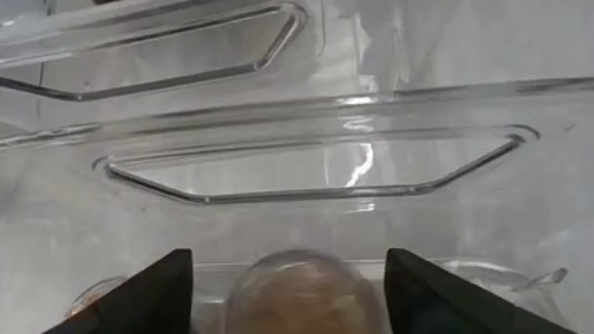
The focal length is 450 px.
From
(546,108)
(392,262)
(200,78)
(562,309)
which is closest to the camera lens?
(392,262)

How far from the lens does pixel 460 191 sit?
16.7 centimetres

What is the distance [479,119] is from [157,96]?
0.437 ft

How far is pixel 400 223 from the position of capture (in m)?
0.17

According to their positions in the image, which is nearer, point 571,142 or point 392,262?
point 392,262

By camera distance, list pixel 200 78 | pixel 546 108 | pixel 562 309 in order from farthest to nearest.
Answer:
pixel 200 78 > pixel 546 108 > pixel 562 309

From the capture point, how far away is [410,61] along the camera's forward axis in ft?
0.61

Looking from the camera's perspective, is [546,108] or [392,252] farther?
[546,108]

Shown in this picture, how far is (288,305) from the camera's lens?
109 mm

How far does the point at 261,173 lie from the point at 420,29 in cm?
8.7

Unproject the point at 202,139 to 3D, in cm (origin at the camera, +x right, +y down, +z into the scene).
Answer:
(-4.0, -1.2, 18.8)

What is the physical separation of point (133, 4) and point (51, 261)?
127 millimetres

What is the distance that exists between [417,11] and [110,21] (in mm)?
142

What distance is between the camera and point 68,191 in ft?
0.63

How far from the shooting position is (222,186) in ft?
0.59

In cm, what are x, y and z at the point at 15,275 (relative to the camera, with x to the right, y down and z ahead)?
(-12.3, 4.7, 18.2)

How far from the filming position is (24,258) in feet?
0.60

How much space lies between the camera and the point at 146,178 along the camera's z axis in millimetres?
187

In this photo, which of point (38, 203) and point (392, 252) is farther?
point (38, 203)

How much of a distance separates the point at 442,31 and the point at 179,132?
11.5 cm

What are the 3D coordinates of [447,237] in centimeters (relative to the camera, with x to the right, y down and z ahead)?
(5.3, 2.5, 16.3)

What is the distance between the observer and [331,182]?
6.88 inches

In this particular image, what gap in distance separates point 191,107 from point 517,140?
128 millimetres
